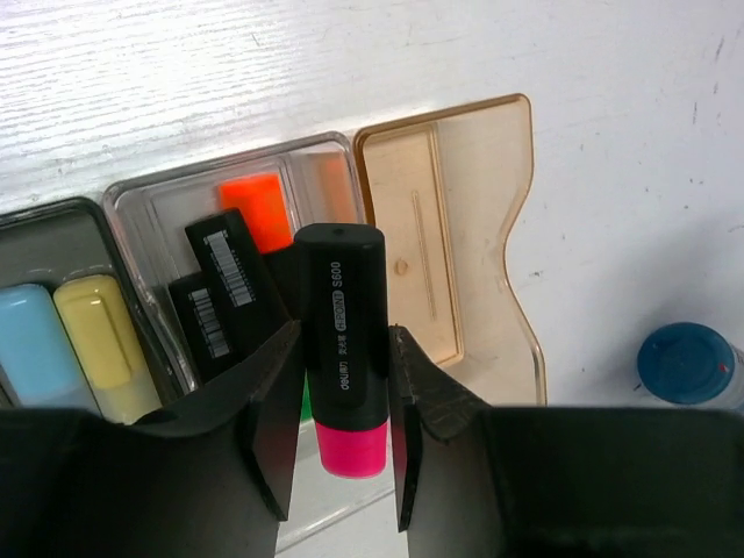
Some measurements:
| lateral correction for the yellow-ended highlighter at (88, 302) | left 103 millimeters |
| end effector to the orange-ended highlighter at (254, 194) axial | 68 millimeters |
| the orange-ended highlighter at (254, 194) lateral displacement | left 41 millimeters |
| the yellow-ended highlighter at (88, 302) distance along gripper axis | 25 millimeters |
